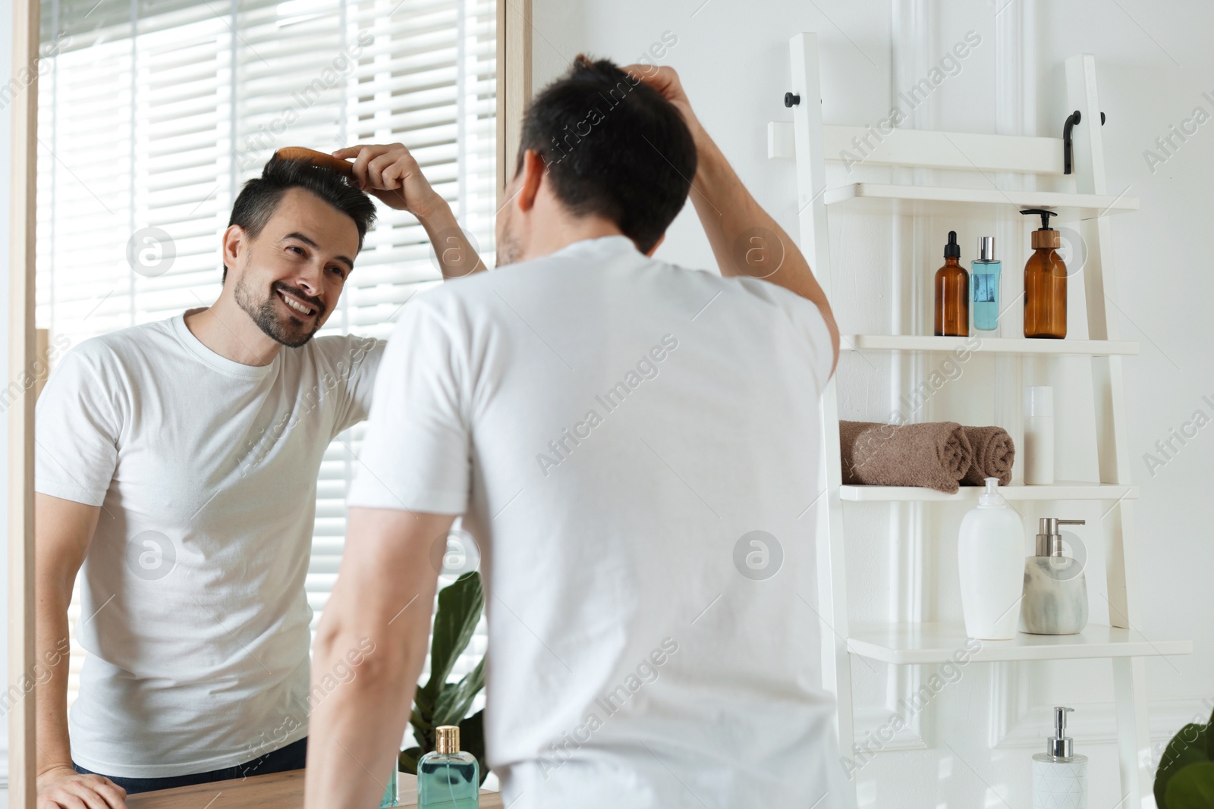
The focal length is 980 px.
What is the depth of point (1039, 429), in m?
1.479
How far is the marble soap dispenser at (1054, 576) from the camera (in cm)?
143.2
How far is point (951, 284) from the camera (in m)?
1.480
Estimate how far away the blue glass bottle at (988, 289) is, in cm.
148.8
